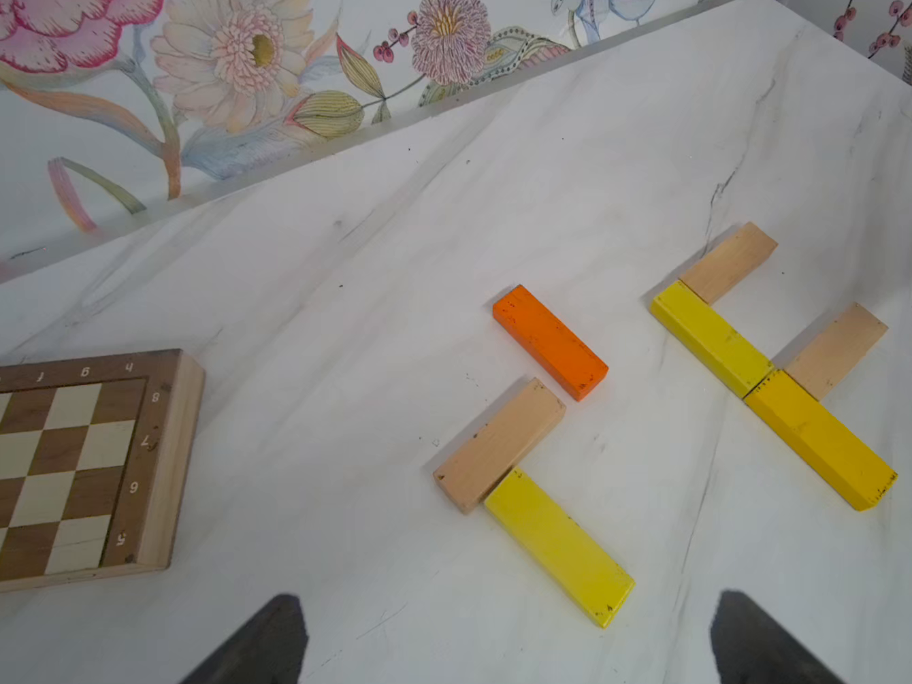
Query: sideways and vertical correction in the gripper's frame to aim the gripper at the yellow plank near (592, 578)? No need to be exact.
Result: 4 cm right / 12 cm down
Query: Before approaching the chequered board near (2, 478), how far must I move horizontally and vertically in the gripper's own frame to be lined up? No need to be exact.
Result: 28 cm left / 8 cm down
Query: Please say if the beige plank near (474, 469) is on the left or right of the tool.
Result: left
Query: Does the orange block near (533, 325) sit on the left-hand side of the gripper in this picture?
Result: no
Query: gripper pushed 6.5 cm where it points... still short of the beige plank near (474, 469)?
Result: yes
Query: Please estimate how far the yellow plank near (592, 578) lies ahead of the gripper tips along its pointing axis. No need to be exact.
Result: roughly 11 cm
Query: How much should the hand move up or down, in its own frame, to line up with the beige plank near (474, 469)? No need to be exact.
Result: 9 cm down
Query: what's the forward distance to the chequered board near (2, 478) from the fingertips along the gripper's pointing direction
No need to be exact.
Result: roughly 13 cm
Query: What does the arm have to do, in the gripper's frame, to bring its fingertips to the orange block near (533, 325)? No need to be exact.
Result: 2 cm right / 4 cm down / 24 cm forward
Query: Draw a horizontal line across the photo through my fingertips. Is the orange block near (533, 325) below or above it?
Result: above
